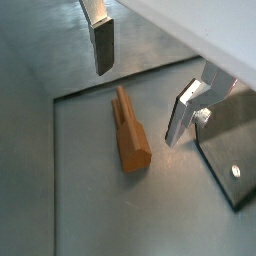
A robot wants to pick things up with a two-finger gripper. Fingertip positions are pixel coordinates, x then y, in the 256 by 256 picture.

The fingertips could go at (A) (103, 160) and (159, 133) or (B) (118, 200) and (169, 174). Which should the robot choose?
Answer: A

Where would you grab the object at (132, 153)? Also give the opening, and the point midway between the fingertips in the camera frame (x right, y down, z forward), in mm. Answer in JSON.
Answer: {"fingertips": [[111, 156], [153, 142]], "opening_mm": 61, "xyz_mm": [11, 22, 223]}

